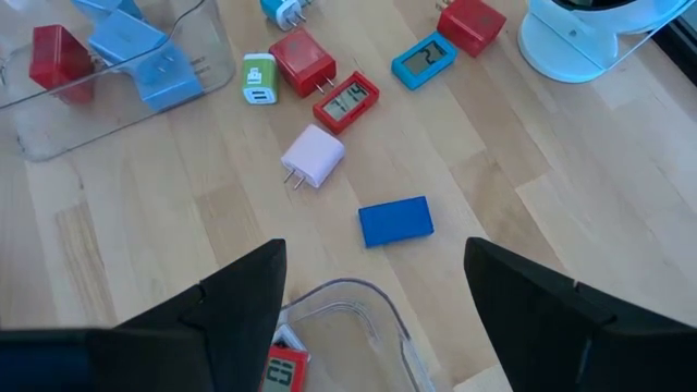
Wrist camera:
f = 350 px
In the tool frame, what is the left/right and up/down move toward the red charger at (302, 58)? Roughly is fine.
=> It needs 6 cm left and 6 cm up.
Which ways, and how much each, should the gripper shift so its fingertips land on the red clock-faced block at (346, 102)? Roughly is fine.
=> You'd move 1 cm left, 2 cm up and 27 cm forward.
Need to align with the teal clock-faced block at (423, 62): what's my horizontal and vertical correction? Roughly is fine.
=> Roughly 7 cm right and 6 cm up.
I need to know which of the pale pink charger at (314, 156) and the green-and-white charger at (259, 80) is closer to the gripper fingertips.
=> The pale pink charger.
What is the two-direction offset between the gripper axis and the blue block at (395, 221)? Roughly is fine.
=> To line the gripper up with the blue block at (395, 221) in its own frame, it should move 3 cm right and 8 cm down.
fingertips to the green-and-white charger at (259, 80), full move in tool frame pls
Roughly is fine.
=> The hand-frame displacement from the fingertips to the green-and-white charger at (259, 80) is 10 cm left, 4 cm up and 26 cm forward.
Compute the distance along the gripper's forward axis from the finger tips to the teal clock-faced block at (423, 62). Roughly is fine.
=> Roughly 30 cm ahead of the tips.
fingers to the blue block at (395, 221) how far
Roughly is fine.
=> Distance is 21 cm.
